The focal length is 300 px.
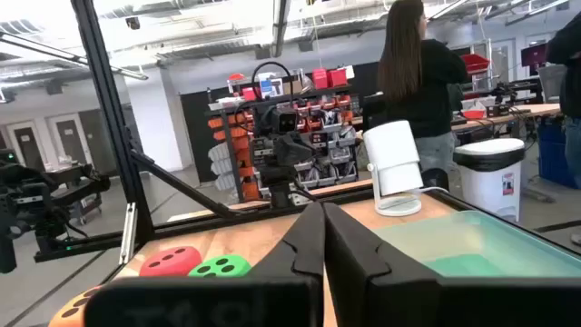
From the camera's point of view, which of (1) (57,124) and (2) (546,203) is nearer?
(2) (546,203)

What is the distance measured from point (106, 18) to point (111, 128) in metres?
3.721

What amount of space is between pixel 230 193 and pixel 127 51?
330.8 cm

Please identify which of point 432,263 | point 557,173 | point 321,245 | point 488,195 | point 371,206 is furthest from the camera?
point 557,173

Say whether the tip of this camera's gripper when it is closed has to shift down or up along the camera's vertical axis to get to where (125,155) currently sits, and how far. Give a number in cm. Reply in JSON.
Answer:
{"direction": "up", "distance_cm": 4.2}

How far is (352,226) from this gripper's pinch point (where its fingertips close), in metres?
0.027

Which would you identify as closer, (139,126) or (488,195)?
(488,195)

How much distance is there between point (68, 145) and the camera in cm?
449.0

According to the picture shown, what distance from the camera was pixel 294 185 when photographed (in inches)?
31.12

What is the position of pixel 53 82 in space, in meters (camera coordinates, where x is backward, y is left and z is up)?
(-4.370, 3.557, 1.249)

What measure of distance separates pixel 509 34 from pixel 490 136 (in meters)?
3.063

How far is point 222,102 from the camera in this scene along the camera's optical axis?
2481 millimetres

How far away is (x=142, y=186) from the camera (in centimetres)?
72.4

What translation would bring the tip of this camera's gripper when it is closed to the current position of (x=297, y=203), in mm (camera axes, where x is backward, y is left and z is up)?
(-647, -5, -79)

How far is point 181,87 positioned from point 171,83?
180mm

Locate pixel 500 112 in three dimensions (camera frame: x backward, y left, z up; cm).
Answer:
(-226.2, -161.5, 41.4)

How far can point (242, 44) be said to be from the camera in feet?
15.010

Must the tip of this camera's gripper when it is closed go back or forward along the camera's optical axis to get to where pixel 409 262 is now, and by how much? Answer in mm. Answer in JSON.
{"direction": "back", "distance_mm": 46}

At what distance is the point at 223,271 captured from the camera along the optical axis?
374 millimetres

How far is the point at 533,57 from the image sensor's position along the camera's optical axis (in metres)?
3.398

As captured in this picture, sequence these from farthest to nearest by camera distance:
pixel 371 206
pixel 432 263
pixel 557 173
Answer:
pixel 557 173 → pixel 371 206 → pixel 432 263

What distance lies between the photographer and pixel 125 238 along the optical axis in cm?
66.1

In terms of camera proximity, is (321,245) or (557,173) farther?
(557,173)

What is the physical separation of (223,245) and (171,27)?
4.334 metres

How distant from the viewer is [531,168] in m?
2.750

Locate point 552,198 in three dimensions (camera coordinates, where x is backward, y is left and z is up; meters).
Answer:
(-2.196, -1.957, -0.244)

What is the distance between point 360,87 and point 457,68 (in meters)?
2.763
